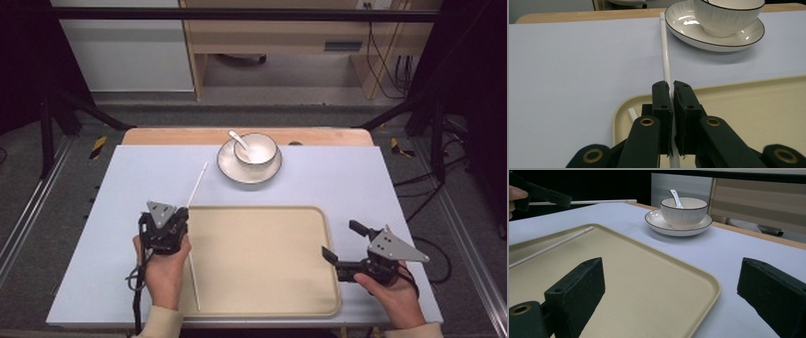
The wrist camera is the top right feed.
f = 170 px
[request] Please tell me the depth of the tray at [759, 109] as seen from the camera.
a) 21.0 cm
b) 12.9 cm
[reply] a) 21.0 cm
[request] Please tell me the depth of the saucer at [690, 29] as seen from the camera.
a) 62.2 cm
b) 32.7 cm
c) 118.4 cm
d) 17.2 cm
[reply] b) 32.7 cm
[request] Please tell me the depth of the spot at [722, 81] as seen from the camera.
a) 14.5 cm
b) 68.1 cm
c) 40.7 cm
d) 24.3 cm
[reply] d) 24.3 cm
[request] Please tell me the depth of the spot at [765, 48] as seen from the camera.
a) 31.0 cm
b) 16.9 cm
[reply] a) 31.0 cm
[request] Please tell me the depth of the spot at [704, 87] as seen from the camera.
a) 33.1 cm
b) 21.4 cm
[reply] b) 21.4 cm
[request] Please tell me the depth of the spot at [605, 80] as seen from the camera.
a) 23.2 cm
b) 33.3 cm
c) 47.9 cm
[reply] a) 23.2 cm
